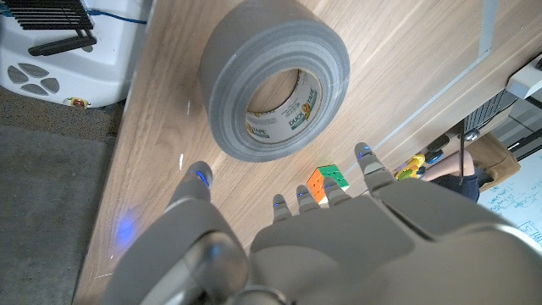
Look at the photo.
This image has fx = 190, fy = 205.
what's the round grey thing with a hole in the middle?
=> a roll of duct tape
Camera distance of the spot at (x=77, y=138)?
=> 978 millimeters
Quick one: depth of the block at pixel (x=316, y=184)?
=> 415 millimeters
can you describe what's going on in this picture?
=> a grey robot hand is reaching over a wooden surface with a big roll of tape and a small colourful cube on it. there's some white and black equipment off to the upper left, and a whiteboard with writing in the background on the right. part of a person can also be seen on the right side.
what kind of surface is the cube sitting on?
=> it's on a light brown tabletop with a wood grain look.
